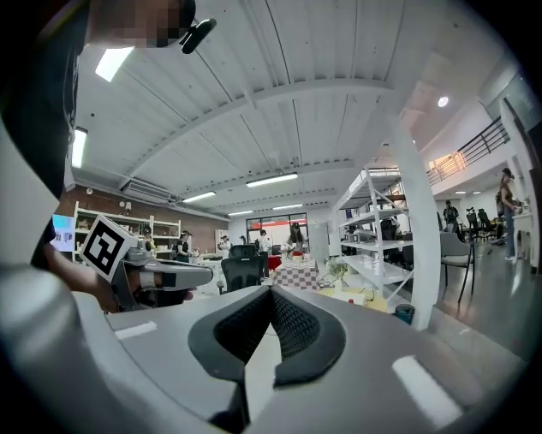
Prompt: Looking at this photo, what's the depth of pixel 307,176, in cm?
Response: Approx. 352 cm.

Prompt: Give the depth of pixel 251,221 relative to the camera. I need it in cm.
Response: Approx. 535 cm.

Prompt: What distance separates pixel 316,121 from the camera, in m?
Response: Approx. 1.68 m.

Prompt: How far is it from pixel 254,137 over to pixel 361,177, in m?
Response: Approx. 6.36 m.

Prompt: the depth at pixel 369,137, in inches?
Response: Approx. 67 in.

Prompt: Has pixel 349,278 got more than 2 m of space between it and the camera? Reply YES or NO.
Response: YES.

